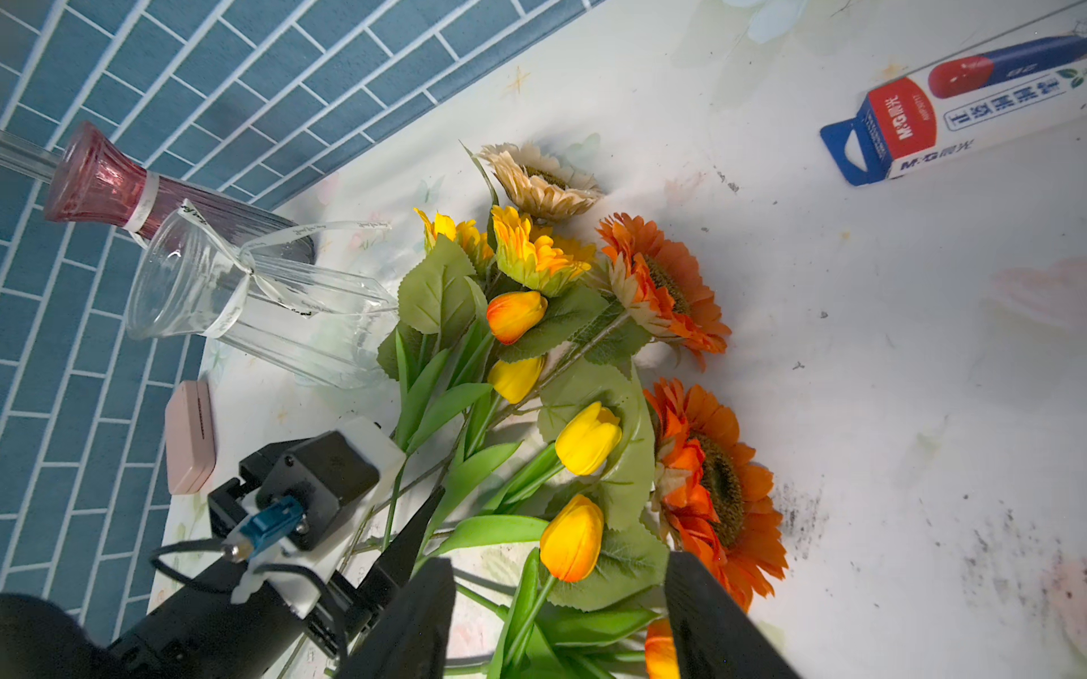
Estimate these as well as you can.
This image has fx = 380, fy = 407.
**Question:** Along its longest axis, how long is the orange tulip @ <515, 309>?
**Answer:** ~4.2 centimeters

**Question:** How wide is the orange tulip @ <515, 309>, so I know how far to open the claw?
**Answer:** ~3.0 centimeters

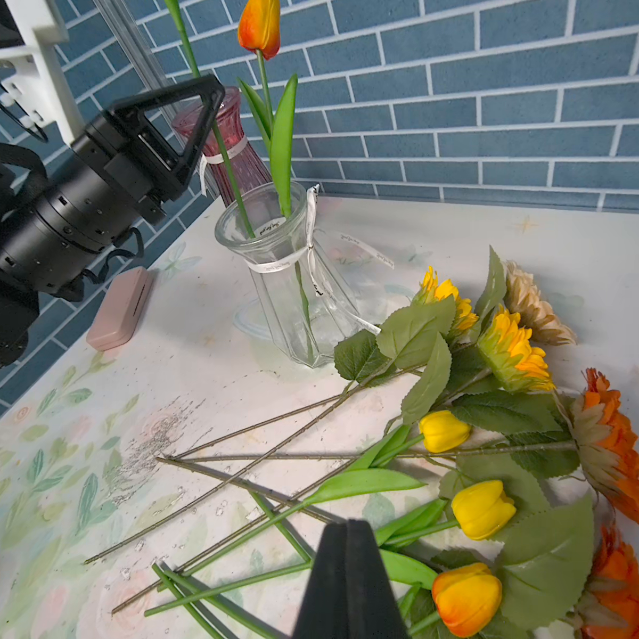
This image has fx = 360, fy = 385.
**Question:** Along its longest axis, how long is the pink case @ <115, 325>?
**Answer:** ~15.7 centimeters

